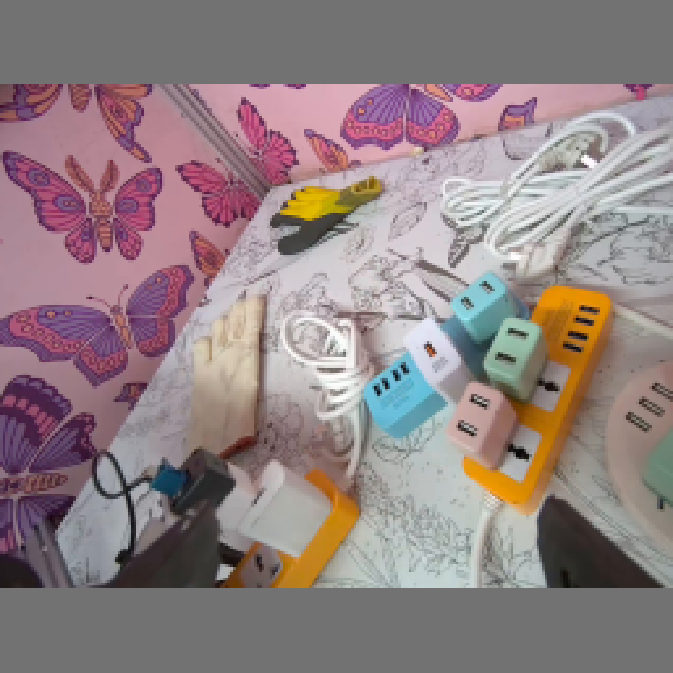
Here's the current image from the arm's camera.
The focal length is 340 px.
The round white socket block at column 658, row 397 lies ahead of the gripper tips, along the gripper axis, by 10.6 centimetres.
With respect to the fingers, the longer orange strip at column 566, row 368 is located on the right.
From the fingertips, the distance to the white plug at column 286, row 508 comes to 16.6 centimetres.
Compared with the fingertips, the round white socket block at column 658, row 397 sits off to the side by 17.1 centimetres right.
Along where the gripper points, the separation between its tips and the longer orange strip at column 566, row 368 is 13.9 centimetres.
